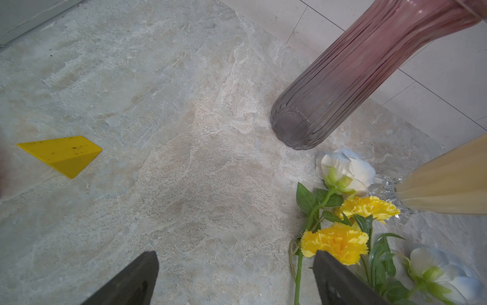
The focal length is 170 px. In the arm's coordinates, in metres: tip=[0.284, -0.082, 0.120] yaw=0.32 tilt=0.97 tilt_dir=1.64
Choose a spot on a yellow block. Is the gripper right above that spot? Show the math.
Yellow block: pixel (68, 154)
Spot straight below the gripper: (202, 252)
Error right in the picture: about -0.140 m
Error up in the picture: about 0.081 m
Picture right, in the arm's axes = (cos(yaw), sin(yaw)) = (cos(0.32), sin(0.32)) = (0.949, 0.315)
Picture up, in the arm's axes = (-sin(yaw), cos(yaw)) = (-0.315, 0.949)
Move = error right * picture right + error up * picture up = -0.140 * (0.949, 0.315) + 0.081 * (-0.315, 0.949) = (-0.158, 0.033) m
New position = tip + move = (0.284, -0.082) + (-0.158, 0.033) = (0.126, -0.049) m
Length of the move = sqrt((-0.158)^2 + 0.033^2) = 0.161 m
Lined up (within 0.02 m)? 0.161 >= 0.02, so no
